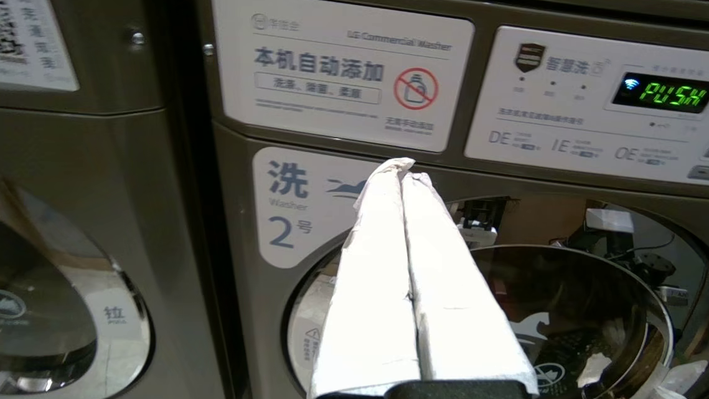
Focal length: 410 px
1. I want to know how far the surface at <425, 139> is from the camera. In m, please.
0.351 m, roughly.
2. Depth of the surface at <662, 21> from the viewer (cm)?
The surface at <662, 21> sits about 28.1 cm away.
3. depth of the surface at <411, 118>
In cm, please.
The surface at <411, 118> sits about 34.1 cm away.
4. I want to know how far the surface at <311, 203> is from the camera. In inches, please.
Approximately 16.2 in.
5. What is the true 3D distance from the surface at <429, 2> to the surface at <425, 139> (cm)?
They're about 10.7 cm apart.
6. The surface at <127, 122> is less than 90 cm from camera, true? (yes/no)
Yes.
